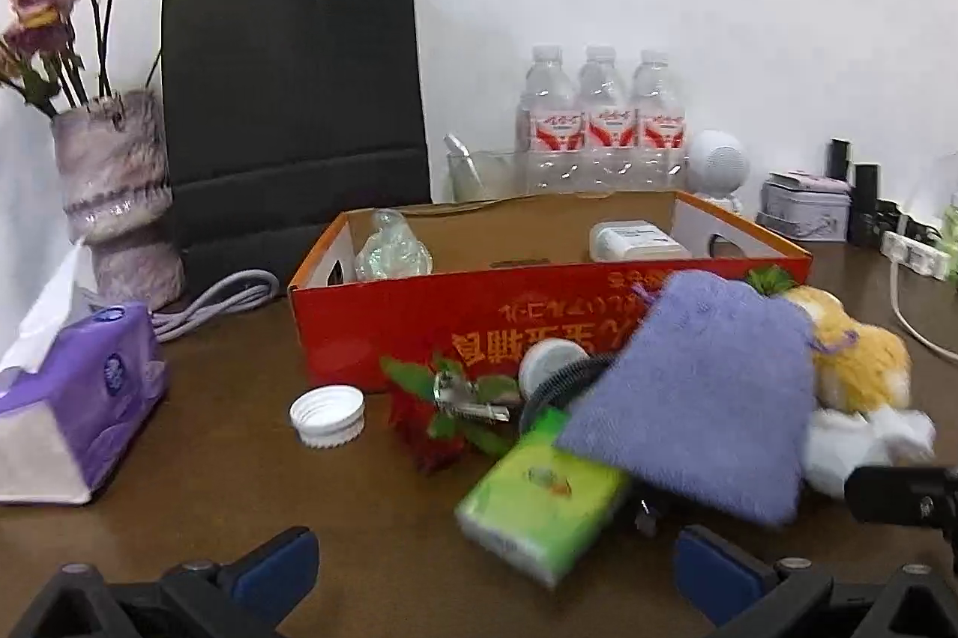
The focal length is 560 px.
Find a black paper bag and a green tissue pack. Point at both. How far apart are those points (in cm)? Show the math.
Black paper bag: at (291, 117), depth ≈ 43.5 cm
Green tissue pack: at (542, 499), depth ≈ 20.4 cm
Offset across the image ≈ 35.0 cm
Depth offset = 43.5 - 20.4 = 23.1 cm
Distance = sqrt(offset across the image^2 + depth offset^2) = sqrt(35.0^2 + 23.1^2) = 41.9 cm
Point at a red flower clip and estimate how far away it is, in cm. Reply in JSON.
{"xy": [448, 409], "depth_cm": 24.9}
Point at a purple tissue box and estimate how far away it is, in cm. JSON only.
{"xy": [66, 416], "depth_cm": 22.2}
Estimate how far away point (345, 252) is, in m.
0.44
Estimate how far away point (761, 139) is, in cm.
61.8
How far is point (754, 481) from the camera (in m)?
0.19
